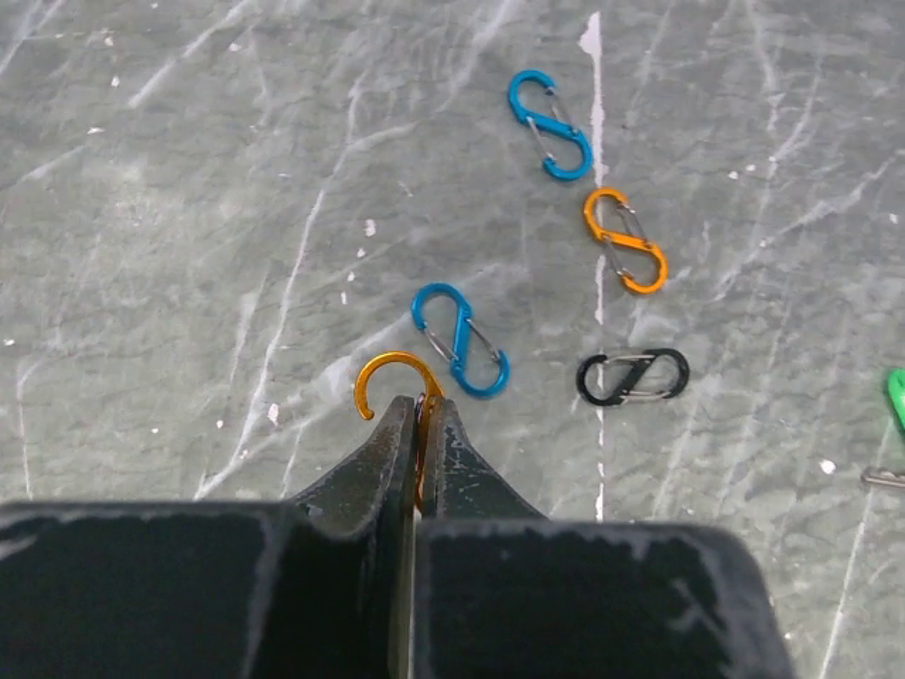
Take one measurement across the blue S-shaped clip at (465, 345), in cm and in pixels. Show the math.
True size ≈ 5.2 cm
Opposite edges: (423, 289), (499, 391)
Apparent size = sqrt((499 - 423)^2 + (391 - 289)^2) = 127 px
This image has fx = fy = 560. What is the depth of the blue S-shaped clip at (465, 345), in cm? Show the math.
Depth = focal length * true size / apparent size = 560 * 5.2 / 127 = 22.9 cm
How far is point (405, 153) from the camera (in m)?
0.230
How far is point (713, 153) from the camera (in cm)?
25.9
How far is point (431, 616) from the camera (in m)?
0.030
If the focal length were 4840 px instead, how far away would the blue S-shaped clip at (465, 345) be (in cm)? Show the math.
Depth = focal length * true size / apparent size = 4840 * 5.2 / 127 = 198.2 cm
